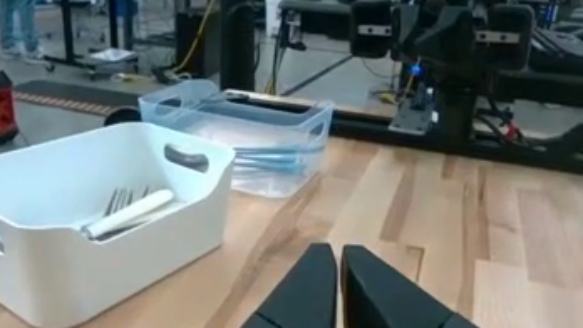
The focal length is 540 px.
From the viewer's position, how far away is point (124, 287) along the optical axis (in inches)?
15.00

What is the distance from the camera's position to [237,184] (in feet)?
1.952

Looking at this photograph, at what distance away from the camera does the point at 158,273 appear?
1.337ft

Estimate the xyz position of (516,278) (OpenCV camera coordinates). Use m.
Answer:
(0.187, 0.096, 0.449)

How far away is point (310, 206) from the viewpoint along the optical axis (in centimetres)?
55.6

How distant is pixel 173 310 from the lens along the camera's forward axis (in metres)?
0.380

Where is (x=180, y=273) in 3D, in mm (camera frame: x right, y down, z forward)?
(-88, 86, 424)

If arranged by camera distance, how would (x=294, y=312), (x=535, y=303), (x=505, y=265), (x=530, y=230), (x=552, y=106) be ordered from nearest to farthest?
1. (x=294, y=312)
2. (x=535, y=303)
3. (x=505, y=265)
4. (x=530, y=230)
5. (x=552, y=106)

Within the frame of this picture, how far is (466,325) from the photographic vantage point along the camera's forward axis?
0.233 ft

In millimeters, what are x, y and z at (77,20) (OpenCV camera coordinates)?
(-1935, -1296, 4908)

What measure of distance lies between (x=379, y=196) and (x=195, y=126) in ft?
0.983

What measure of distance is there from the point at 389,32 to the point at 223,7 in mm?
1529

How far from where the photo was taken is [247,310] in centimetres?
38.8

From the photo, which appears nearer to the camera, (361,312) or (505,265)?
(361,312)

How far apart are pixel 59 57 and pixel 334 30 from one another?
401.1 cm

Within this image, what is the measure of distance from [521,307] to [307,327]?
0.392 meters

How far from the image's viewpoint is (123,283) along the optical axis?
37.8cm

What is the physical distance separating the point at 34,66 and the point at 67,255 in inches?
184.43

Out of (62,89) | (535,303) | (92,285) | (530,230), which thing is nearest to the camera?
(92,285)

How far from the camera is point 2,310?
36.7 centimetres

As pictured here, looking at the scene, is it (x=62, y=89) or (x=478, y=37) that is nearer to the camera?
(x=478, y=37)

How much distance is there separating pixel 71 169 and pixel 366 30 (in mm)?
342

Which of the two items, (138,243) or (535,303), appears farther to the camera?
(535,303)
